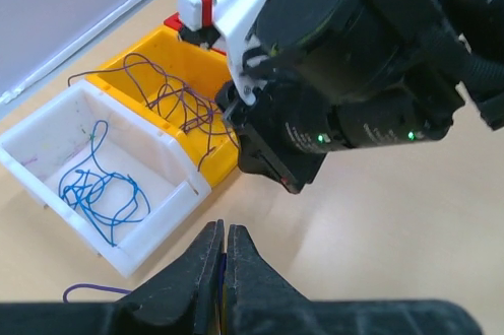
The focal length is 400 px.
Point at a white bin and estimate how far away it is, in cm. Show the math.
Location: (48, 143)
Edges: (42, 108), (169, 233)
Apparent size = sqrt((169 - 42)^2 + (233 - 108)^2) = 178 px
Real size ≈ 18.2 cm
Depth = focal length * real size / apparent size = 400 * 18.2 / 178 = 40.9 cm
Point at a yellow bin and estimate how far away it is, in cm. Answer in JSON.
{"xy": [183, 60], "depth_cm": 48.0}
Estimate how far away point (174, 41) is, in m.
0.47
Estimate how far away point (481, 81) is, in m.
0.18
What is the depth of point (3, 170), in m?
0.46
